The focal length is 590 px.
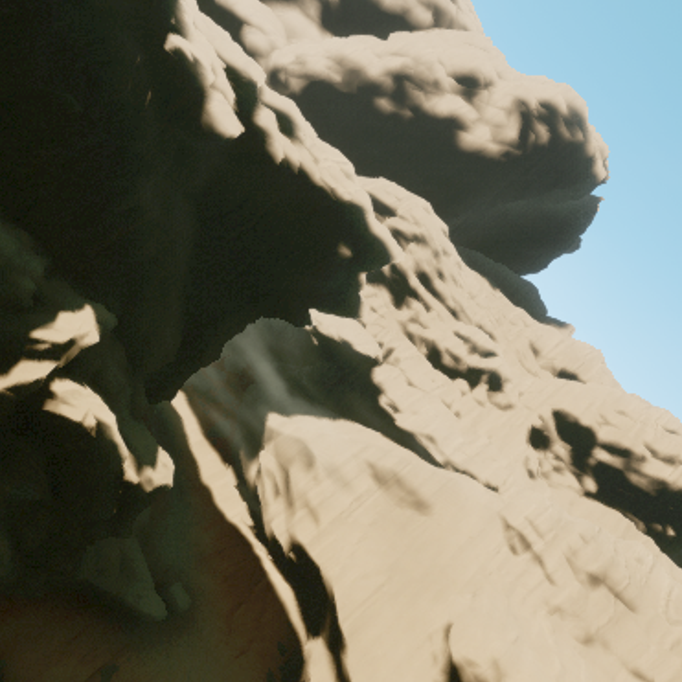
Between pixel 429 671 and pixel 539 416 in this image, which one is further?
pixel 539 416

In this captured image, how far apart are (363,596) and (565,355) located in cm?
3899

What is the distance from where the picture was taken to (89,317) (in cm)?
1649

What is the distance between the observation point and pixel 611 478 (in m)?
48.7

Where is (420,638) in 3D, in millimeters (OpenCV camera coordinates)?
(3508, 14078, 29573)

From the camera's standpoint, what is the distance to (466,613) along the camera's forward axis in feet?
94.6

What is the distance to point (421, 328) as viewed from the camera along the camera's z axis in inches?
2030

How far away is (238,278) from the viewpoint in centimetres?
2768

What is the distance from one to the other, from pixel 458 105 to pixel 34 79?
2452 inches

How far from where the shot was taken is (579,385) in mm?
52668

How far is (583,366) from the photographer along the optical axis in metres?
61.3

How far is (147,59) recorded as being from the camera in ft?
60.8

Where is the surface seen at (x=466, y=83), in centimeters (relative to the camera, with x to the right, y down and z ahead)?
(1523, -3256, 7535)

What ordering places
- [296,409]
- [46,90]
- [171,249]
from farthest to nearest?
[296,409] → [171,249] → [46,90]

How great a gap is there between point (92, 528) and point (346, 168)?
20.6m

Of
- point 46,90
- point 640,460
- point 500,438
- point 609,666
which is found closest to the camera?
point 46,90

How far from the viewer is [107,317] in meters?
17.3

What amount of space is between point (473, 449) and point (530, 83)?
59.4m

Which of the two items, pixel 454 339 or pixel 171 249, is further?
pixel 454 339

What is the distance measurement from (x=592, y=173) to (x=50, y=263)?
3173 inches

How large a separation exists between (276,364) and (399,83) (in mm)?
40832

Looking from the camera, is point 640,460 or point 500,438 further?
point 640,460

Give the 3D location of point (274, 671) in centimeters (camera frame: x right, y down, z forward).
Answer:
(-338, 1586, 2900)
